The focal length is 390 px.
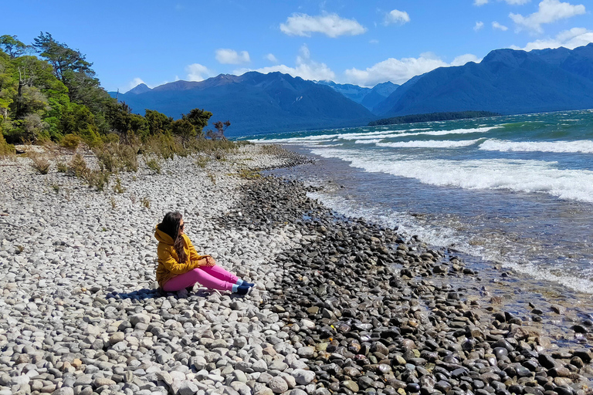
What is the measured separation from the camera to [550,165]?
682 inches

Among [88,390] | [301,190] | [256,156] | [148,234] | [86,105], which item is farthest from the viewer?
[86,105]

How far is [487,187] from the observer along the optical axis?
12.9 meters

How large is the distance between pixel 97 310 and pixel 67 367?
1170 millimetres

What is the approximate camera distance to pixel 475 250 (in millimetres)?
7145

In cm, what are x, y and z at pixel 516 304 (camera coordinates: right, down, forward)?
(280, 136, 495)

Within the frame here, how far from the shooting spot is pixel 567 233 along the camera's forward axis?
7.54m

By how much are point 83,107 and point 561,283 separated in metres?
33.7

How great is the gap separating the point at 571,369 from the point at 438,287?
6.91 ft

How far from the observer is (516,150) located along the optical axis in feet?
87.8

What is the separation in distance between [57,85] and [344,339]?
38.3m

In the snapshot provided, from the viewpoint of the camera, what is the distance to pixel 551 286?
17.6 ft

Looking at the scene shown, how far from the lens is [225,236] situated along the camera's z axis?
780cm

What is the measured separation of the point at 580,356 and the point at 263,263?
13.9 ft

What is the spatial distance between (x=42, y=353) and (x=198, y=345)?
132cm

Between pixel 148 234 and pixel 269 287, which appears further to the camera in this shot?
pixel 148 234

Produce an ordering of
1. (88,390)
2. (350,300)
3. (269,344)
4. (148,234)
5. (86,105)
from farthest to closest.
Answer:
(86,105) → (148,234) → (350,300) → (269,344) → (88,390)

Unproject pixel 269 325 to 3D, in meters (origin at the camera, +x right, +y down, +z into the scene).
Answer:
(-0.30, 1.42, 4.30)

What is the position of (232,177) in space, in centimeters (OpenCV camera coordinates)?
(-287, -92, 1761)

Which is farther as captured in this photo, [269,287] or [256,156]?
[256,156]

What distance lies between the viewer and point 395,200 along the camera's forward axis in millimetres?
12203

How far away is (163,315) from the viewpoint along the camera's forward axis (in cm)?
432

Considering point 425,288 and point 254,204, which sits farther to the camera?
point 254,204
